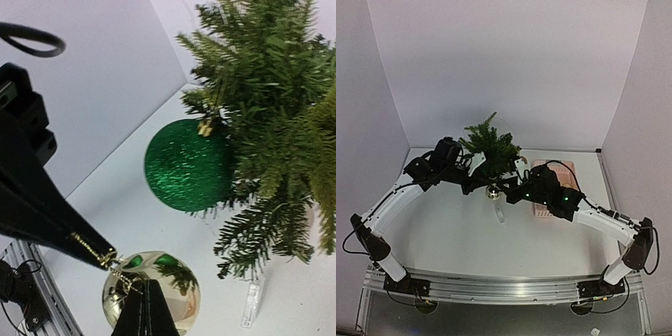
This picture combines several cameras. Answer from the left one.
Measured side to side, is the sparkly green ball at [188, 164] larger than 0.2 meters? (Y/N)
N
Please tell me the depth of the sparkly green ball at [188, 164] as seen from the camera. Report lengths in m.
0.168 meters
